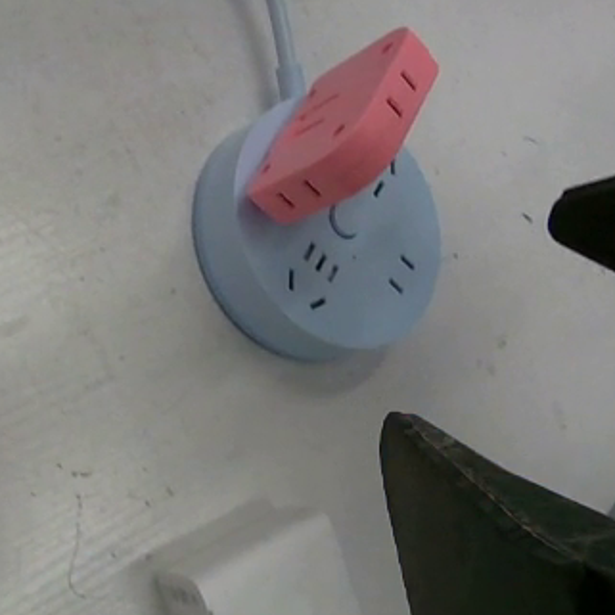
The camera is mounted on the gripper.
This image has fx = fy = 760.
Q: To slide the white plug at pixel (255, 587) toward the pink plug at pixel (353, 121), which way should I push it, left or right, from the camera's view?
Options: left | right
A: right
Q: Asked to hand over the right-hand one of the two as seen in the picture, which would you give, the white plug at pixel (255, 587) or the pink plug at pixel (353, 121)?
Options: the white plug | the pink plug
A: the pink plug
